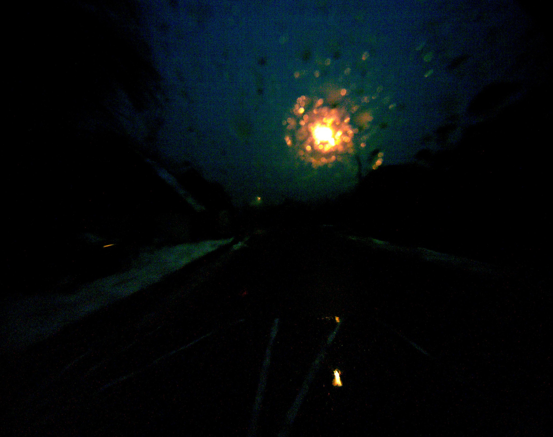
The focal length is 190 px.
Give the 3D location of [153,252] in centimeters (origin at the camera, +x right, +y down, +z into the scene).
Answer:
(-685, 175, 1071)

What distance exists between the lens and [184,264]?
22.2ft

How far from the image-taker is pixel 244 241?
1534cm

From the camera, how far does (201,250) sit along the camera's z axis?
981 centimetres

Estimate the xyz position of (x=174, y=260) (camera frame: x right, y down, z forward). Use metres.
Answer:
(-3.95, 1.52, 7.43)

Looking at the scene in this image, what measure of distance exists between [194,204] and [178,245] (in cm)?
351

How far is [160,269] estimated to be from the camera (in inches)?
239

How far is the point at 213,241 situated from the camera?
55.3 ft

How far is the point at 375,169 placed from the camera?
36.6m

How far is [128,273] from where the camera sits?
217 inches

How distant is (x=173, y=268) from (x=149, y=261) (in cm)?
257

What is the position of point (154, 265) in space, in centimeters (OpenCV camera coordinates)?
(-422, 154, 664)

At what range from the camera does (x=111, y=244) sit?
16.8 ft

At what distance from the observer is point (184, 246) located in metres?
12.9

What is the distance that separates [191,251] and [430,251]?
10967 mm
